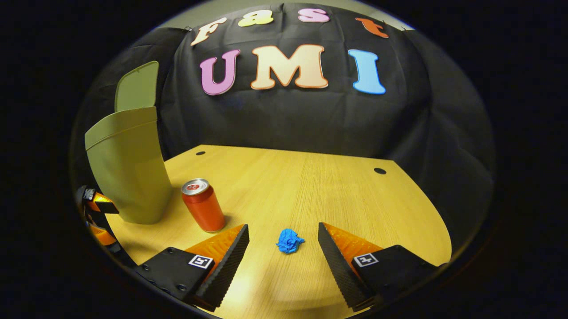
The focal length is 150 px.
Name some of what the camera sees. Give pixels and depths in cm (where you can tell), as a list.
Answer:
- blue crumpled paper [289,240]: 18.8 cm
- red pop can [203,211]: 18.8 cm
- olive-green plastic bin [126,177]
- wooden worktop [337,190]: 36.3 cm

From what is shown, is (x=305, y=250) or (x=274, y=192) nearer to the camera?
(x=305, y=250)

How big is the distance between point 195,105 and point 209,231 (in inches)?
34.34

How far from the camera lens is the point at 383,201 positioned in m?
0.294

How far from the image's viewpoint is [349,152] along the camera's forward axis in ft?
2.093

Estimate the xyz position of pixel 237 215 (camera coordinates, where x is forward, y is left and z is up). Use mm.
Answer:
(270, 100, -125)

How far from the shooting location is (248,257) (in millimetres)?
175

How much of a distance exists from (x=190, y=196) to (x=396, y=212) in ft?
1.399

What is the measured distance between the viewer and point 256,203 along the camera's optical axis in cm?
31.3

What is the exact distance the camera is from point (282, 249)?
179 millimetres

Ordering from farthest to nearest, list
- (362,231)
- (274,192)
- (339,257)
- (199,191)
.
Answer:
(274,192) > (362,231) > (199,191) > (339,257)

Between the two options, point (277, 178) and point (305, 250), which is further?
point (277, 178)

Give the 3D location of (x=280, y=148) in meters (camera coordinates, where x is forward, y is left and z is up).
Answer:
(0.714, 0.021, 0.089)

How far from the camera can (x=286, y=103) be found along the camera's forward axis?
23.91 inches

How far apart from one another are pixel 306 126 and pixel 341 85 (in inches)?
11.22

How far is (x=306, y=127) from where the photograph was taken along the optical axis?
63.8cm

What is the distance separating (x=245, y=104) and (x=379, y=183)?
27.96 inches

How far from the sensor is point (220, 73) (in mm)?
580
